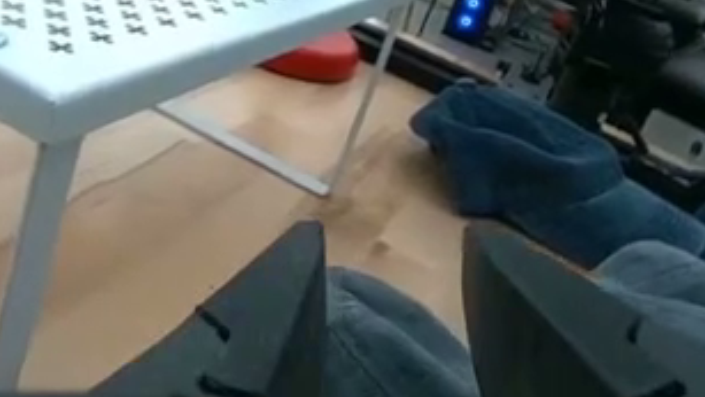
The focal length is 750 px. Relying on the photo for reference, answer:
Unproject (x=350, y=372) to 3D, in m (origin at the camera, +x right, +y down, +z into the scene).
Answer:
(-0.001, 0.052, 0.233)

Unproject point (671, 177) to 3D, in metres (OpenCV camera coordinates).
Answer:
(0.322, -0.022, 0.763)

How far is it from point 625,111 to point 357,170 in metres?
0.381

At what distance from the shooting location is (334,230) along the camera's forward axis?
1.497 ft

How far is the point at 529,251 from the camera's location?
0.313 ft

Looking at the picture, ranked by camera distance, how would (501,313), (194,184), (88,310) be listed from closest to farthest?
(501,313)
(88,310)
(194,184)

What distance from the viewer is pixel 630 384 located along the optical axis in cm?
6.4

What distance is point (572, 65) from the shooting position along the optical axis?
745mm

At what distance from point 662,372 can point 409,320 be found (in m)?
0.195

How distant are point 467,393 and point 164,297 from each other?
175 millimetres

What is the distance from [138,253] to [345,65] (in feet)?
1.149

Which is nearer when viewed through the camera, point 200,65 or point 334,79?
point 200,65

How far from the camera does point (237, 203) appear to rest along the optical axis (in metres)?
0.450

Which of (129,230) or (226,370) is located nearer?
(226,370)

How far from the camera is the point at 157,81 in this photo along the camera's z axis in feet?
0.675

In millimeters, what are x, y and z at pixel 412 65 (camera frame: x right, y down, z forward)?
(61, -140, 770)

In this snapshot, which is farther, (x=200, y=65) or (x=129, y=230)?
(x=129, y=230)

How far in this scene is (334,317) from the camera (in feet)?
0.778

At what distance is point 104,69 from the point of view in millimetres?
190

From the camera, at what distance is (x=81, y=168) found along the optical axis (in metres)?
0.432

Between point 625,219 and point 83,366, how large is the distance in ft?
1.289

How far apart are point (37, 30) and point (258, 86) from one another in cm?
42.7

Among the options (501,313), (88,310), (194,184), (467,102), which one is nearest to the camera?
(501,313)
